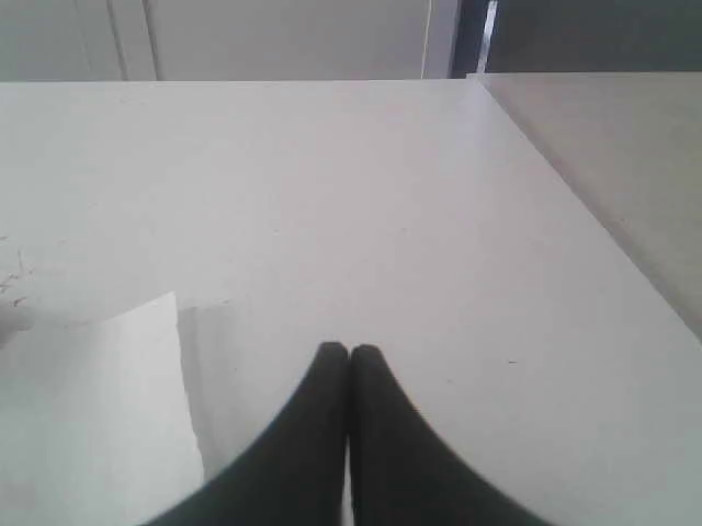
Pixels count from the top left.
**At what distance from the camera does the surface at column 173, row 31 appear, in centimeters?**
80.2 cm

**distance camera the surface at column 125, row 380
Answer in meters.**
0.323 m

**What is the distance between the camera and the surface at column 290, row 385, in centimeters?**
32.1 cm

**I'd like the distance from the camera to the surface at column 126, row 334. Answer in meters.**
0.351 m

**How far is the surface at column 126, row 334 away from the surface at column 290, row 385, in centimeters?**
11.5 cm

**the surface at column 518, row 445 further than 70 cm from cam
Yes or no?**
no

